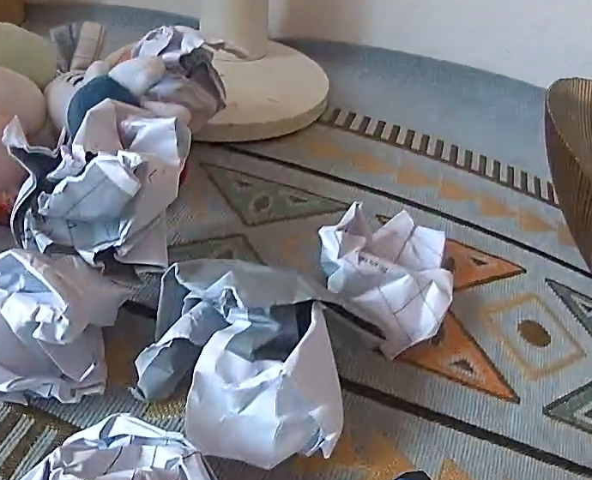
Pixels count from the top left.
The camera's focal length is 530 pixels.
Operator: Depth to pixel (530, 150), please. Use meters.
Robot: 0.350 m
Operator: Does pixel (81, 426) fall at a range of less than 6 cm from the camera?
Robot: nope
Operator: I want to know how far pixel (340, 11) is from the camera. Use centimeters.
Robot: 37.5 cm
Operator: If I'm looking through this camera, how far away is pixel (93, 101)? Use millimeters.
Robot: 185 mm
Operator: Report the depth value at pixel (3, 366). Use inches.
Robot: 5.3 in
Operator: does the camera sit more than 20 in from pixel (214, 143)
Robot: nope
